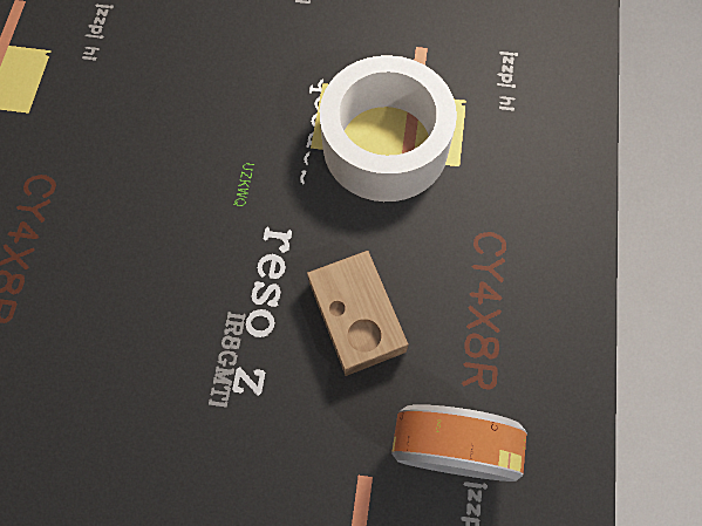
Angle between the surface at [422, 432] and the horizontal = 40°
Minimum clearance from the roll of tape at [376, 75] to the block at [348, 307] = 2.1 inches
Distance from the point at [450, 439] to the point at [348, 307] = 5.2 inches
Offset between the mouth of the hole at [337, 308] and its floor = 0.3 inches
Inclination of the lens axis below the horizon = 70°
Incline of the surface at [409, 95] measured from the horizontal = 90°
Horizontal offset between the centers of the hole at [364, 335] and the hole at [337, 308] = 1.1 inches
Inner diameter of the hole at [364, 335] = 1.0 inches
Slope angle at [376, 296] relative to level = 0°
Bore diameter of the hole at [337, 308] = 0.5 inches
